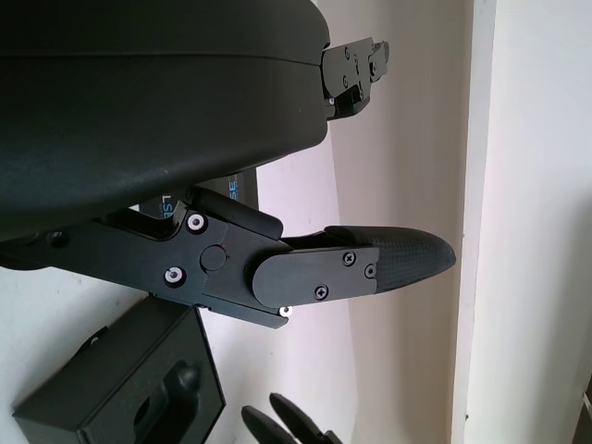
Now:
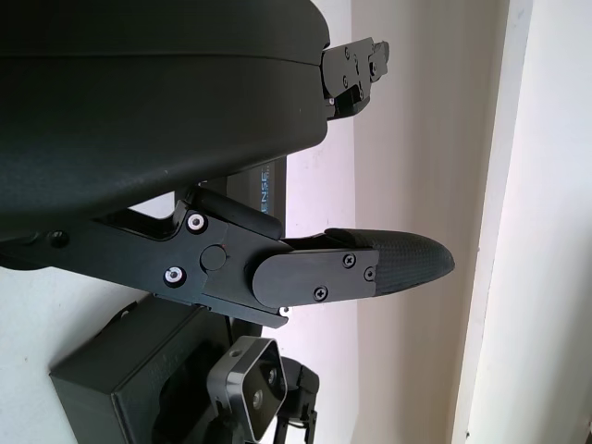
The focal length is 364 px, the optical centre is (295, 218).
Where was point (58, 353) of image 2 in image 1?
[22, 390]
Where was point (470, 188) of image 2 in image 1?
[450, 175]
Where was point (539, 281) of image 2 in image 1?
[525, 263]
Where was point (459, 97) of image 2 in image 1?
[432, 86]
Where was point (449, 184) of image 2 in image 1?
[429, 173]
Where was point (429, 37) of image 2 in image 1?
[398, 27]
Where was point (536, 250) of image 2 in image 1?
[520, 232]
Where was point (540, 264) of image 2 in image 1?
[525, 245]
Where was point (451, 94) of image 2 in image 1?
[424, 83]
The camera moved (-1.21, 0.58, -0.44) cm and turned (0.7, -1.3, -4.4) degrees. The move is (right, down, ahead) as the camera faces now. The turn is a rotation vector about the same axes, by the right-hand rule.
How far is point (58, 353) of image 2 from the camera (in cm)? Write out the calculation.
Same point in image 1: (22, 390)
Lens distortion: small
Corrected for the turn = (22, 390) rotated by (-0.7, 1.3, 4.4) degrees = (21, 372)
Shift in x = 21 - 58 = -37 px
Pixels from centre = 21 - 295 = -274 px
Depth = (focal length * move right - pixels from centre * move ahead) / shift = (364 * (-1.21) - (-274) * (-0.44)) / (-37) = (-440.44 - 120.56) / (-37) = -561 / (-37) = 15.2 cm
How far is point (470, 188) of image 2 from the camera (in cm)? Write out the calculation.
Same point in image 1: (450, 175)
Lens distortion: small
Corrected for the turn = (450, 175) rotated by (-0.7, 1.3, 4.4) degrees = (462, 192)
Shift in x = 462 - 470 = -8 px, too small to triangulate
Depth by eye: about 47.9 cm
